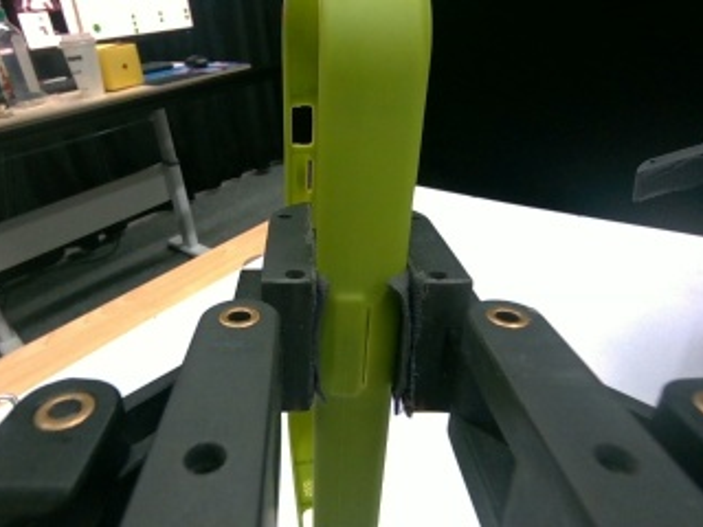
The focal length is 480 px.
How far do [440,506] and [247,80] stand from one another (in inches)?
51.06

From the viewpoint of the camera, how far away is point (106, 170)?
6.217 ft

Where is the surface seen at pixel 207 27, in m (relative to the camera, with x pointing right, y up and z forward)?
(-0.683, 1.119, 2.198)

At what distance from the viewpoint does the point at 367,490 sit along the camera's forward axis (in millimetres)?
106

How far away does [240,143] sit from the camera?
8.415 feet

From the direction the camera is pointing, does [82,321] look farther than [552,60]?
No

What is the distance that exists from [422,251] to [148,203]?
6.324 feet

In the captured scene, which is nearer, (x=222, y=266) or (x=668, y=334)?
(x=668, y=334)

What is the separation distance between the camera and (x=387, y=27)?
0.070 metres

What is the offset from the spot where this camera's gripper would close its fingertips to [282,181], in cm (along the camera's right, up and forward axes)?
(-38.7, 45.8, 250.4)

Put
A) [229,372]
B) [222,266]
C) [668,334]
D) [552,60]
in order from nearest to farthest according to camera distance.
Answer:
[229,372], [668,334], [222,266], [552,60]

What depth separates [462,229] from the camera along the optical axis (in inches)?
21.91

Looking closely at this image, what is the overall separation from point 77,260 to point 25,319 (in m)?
0.435

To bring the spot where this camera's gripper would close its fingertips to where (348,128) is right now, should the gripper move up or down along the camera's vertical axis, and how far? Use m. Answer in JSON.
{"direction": "up", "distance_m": 0.023}

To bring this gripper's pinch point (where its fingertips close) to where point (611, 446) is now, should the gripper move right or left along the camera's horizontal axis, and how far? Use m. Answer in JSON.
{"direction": "right", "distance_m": 0.028}

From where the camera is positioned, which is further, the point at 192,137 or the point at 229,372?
the point at 192,137

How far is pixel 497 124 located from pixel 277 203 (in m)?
1.487

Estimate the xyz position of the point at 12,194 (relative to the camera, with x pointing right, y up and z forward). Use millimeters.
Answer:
(-1228, 251, 1617)

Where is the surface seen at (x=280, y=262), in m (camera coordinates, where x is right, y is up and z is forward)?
(-0.013, 0.000, 0.088)

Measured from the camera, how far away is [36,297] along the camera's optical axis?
171.8cm

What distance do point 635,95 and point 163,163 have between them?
152.3 centimetres

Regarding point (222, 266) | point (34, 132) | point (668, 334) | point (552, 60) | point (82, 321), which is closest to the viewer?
point (668, 334)

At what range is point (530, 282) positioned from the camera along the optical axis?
0.458m

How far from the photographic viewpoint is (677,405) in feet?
0.214

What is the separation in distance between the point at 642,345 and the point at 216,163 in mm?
2380

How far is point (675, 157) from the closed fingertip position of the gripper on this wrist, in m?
0.269

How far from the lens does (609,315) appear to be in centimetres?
41.0
